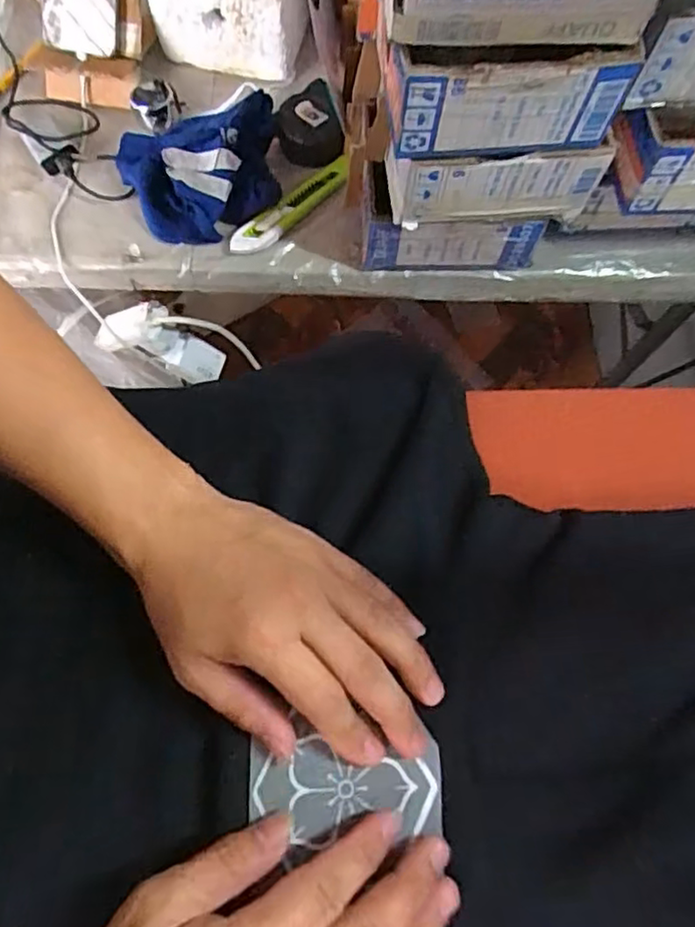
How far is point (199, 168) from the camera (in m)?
0.579
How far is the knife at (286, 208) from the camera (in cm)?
61.4
